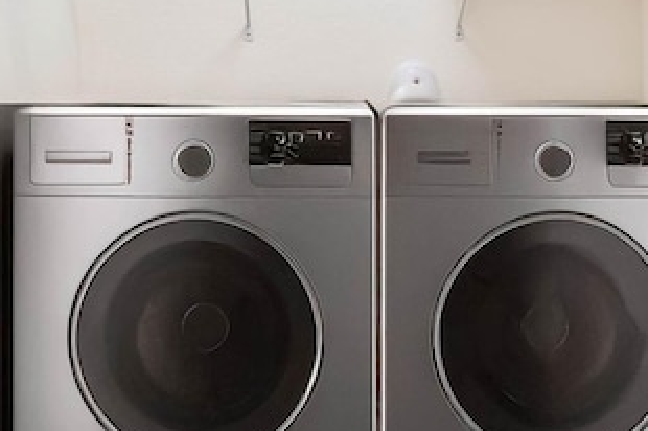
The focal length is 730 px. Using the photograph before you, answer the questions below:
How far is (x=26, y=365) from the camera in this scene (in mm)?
1393

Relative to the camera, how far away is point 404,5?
75.8 inches

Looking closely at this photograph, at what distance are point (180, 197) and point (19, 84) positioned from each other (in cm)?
44

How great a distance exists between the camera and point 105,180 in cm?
138

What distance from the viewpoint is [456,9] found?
75.9 inches

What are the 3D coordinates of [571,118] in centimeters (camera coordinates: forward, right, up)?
(139, 48, 19)

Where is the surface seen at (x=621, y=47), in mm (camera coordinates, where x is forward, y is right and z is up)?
(1958, 817, 464)

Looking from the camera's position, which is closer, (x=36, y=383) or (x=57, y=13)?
(x=36, y=383)

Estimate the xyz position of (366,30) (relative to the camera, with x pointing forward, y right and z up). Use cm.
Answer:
(193, 12, 50)

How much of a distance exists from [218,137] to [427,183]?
41 cm

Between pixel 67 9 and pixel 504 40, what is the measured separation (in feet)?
3.82

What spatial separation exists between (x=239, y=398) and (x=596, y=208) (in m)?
0.77

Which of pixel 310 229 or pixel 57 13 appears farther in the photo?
pixel 57 13

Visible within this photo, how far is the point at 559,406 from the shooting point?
1.44 metres

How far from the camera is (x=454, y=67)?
1.95 metres

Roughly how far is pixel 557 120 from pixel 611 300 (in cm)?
36

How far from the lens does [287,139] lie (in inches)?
54.5

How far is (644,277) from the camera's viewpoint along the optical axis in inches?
55.8

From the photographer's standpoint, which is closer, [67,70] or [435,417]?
[435,417]

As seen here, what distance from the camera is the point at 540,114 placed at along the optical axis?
1.40 metres

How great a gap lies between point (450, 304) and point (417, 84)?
57 cm
